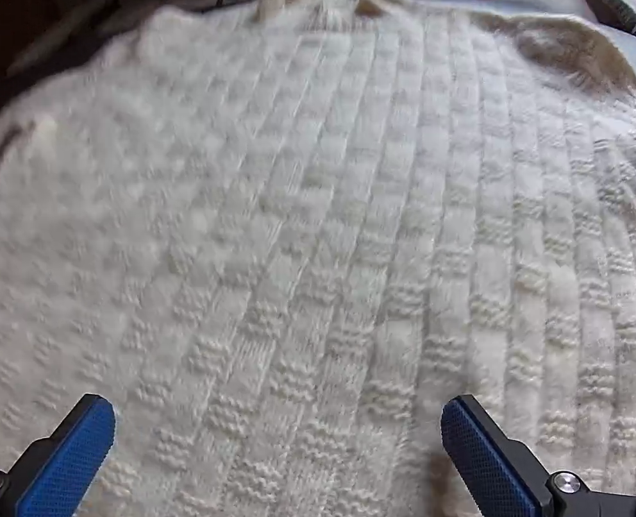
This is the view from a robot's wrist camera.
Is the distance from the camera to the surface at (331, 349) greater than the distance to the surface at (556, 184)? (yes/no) No.
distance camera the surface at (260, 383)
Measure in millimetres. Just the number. 131
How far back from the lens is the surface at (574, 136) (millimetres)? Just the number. 185
